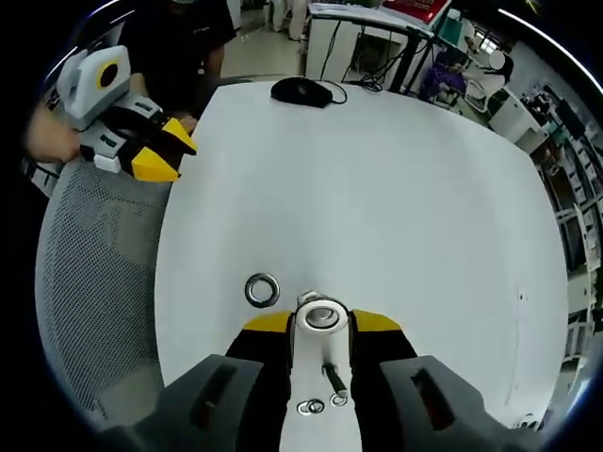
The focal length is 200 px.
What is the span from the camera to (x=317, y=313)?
130 mm

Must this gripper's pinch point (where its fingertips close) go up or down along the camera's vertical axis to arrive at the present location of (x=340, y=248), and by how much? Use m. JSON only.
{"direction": "up", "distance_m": 0.030}

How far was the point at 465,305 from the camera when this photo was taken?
197mm

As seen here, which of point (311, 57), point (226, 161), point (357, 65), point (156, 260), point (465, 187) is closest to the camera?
point (156, 260)

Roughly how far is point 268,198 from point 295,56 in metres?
2.819

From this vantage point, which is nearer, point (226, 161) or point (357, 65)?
point (226, 161)

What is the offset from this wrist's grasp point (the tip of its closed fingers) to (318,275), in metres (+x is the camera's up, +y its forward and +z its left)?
(0.003, 0.074, 0.004)

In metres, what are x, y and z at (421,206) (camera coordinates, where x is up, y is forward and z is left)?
(0.026, 0.246, -0.151)

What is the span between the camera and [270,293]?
19.1 cm

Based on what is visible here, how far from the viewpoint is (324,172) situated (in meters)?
0.251

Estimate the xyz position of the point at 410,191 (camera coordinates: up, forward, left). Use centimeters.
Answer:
(4.7, 25.3, -13.7)

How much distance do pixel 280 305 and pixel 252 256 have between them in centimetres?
5.9

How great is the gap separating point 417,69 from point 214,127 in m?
1.849

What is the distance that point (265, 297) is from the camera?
0.189 metres

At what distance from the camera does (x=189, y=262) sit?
7.63 inches

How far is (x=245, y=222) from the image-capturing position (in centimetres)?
21.7

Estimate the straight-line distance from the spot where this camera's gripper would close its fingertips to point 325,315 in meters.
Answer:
0.009

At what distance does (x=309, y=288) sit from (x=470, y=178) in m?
0.353

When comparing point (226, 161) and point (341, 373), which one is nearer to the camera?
point (341, 373)

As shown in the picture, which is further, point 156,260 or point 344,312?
point 156,260

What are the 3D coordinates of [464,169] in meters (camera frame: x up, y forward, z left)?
(0.108, 0.292, -0.292)

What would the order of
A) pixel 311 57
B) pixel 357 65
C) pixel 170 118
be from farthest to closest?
pixel 357 65, pixel 311 57, pixel 170 118

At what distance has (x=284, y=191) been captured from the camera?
23.6 cm

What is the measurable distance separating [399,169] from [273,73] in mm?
2203

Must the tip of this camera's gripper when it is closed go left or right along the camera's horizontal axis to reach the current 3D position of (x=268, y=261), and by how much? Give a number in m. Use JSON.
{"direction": "left", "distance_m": 0.058}

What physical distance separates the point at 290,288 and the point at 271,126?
236mm

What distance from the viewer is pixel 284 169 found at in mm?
248
